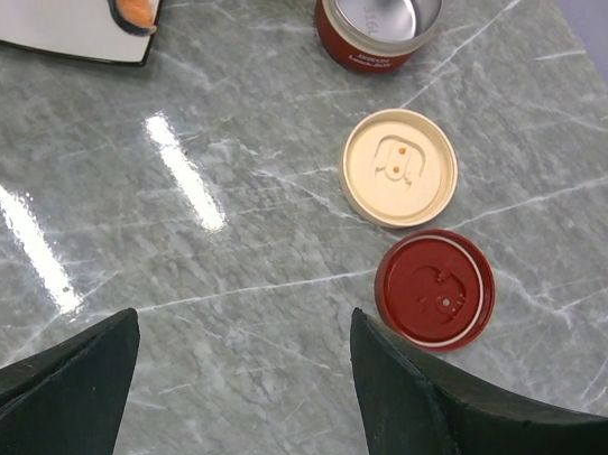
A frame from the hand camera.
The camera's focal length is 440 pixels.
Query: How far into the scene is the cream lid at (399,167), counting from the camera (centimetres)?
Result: Somewhere near 44.1 centimetres.
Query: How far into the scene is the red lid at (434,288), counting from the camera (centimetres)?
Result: Somewhere near 43.5 centimetres.
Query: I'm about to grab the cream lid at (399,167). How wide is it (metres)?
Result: I'd put it at 0.115 metres.
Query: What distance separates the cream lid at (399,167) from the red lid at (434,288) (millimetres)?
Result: Around 126 millimetres, point to point.
